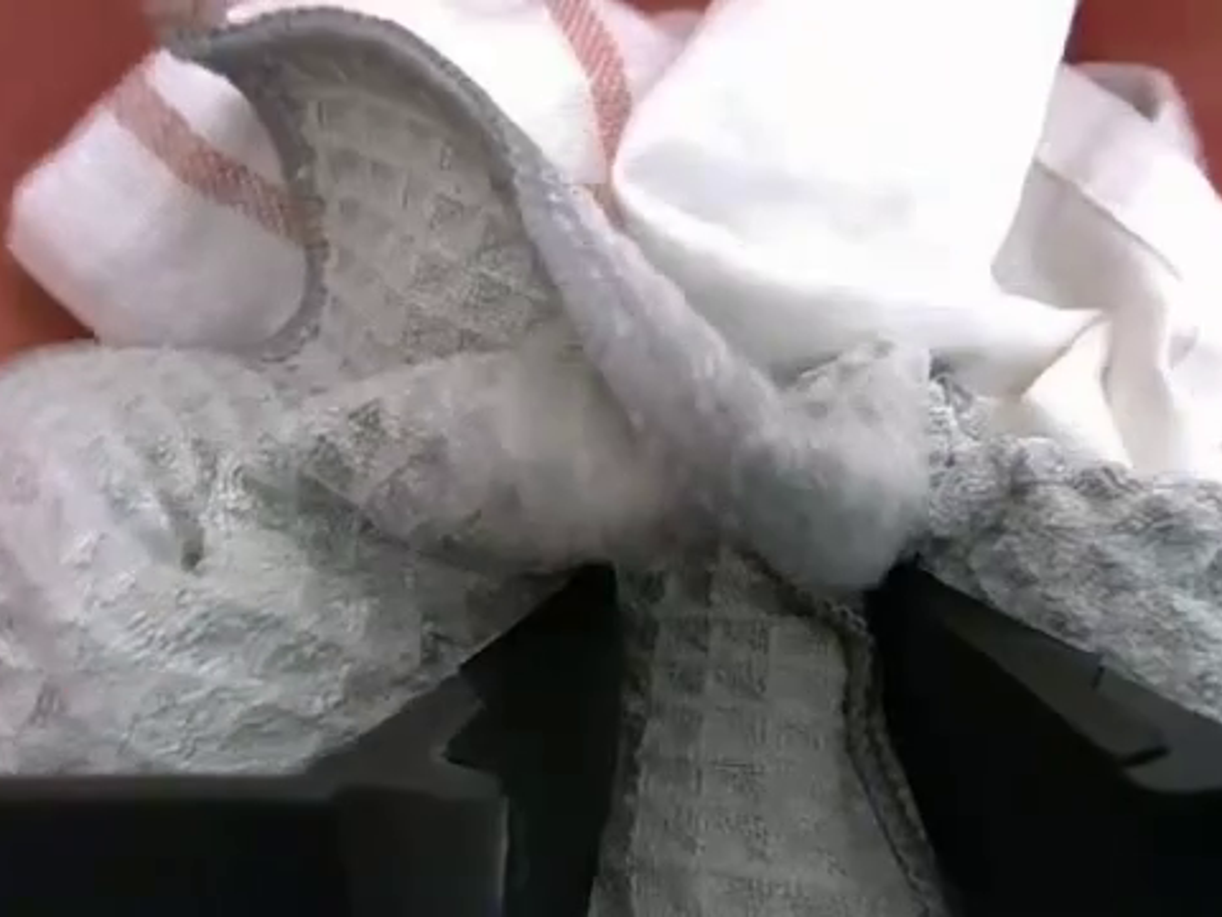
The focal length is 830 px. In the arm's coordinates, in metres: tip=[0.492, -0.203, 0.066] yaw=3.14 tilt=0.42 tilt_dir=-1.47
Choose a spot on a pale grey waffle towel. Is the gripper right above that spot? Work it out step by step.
Pale grey waffle towel: at (360, 485)
Where the gripper would land: (755, 602)
Offset right in the image ≈ -0.044 m
Offset up in the image ≈ 0.015 m
Image right, in the arm's axes = (cos(yaw), sin(yaw)) = (cos(3.14), sin(3.14)) = (-1.000, 0.002)
Image up, in the arm's axes = (-sin(yaw), cos(yaw)) = (-0.002, -1.000)
Move = offset right * image right + offset up * image up = -0.044 * (-1.000, 0.002) + 0.015 * (-0.002, -1.000) = (0.044, -0.015) m
Target = tip + move = (0.492, -0.203) + (0.044, -0.015) = (0.536, -0.218) m
Length of the move = sqrt(0.044^2 + (-0.015)^2) = 0.046 m
Lined up (within 0.02 m)? 0.046 >= 0.02, so no
